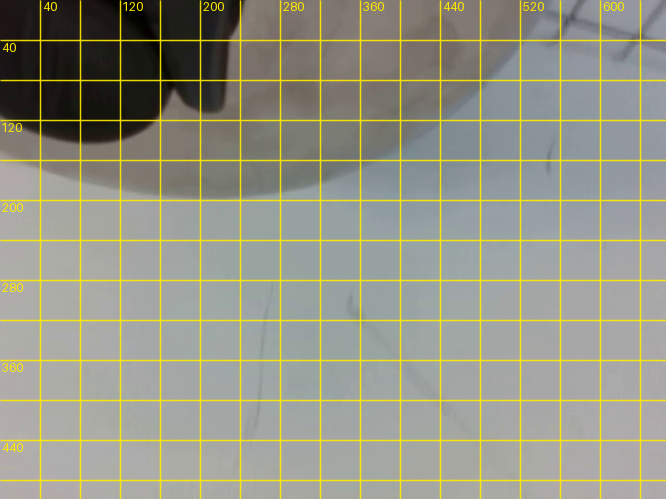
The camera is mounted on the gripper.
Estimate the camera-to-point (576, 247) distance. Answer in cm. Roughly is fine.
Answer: 33
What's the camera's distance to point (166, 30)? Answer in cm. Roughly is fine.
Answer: 9
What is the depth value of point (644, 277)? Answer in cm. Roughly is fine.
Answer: 33
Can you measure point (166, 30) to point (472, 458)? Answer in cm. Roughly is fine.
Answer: 22
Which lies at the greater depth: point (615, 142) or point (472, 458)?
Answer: point (615, 142)
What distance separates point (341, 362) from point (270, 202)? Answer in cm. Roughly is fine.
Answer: 8
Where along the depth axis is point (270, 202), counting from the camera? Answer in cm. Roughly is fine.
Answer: 30
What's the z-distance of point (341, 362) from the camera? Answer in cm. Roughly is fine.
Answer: 26
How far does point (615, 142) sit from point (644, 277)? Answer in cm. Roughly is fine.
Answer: 10
